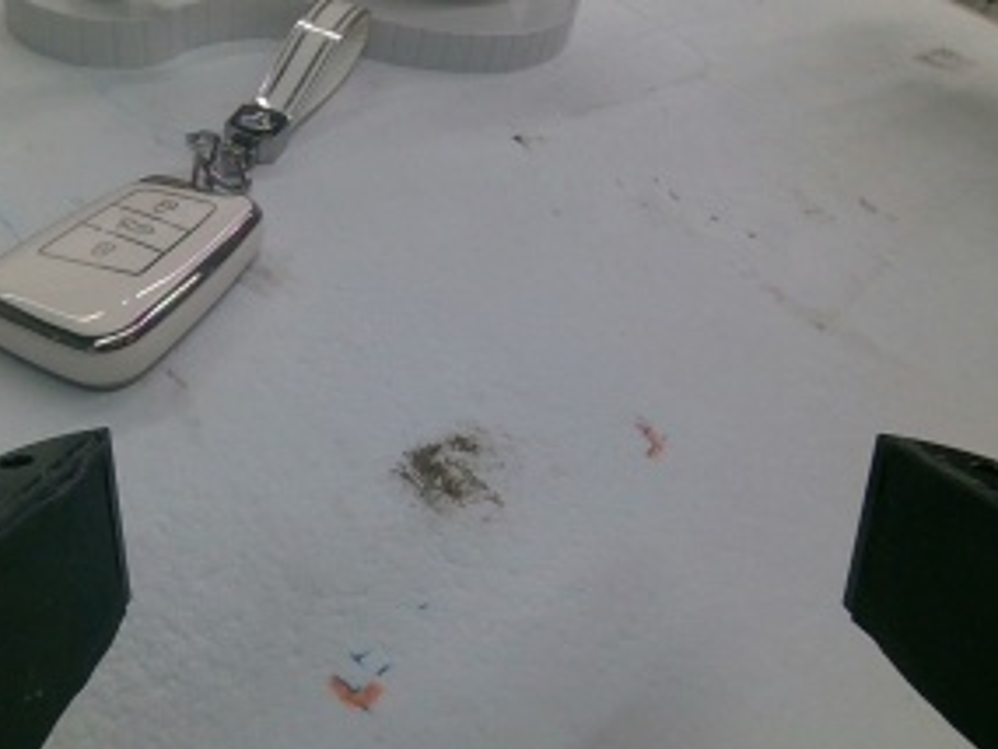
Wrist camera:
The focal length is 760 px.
[INFO] depth at the fob at column 85, row 302: 6.3in.
